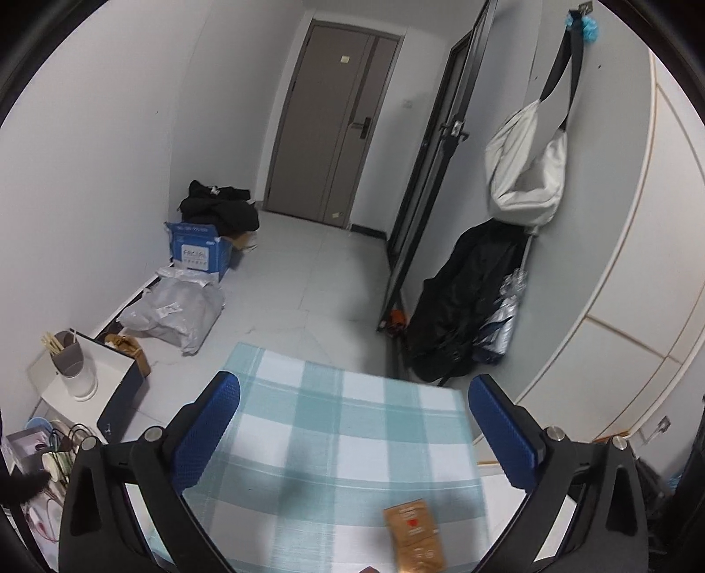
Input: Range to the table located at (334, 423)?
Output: 386 mm from the camera.
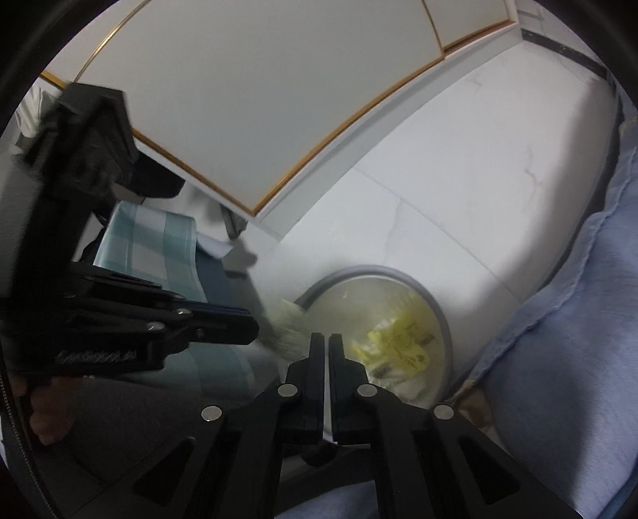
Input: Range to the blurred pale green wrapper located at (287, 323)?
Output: 148 mm from the camera.
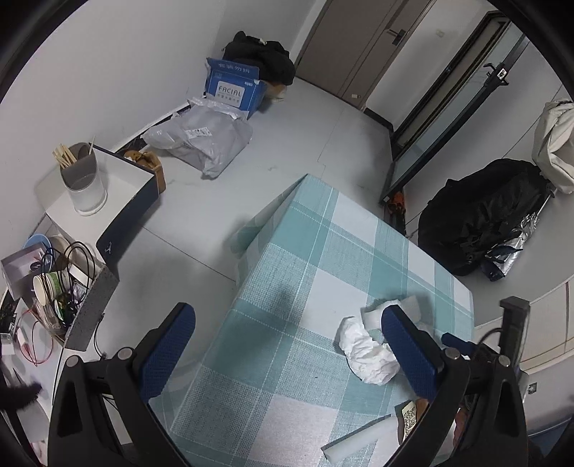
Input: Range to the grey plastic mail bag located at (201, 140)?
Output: 689 mm from the camera.
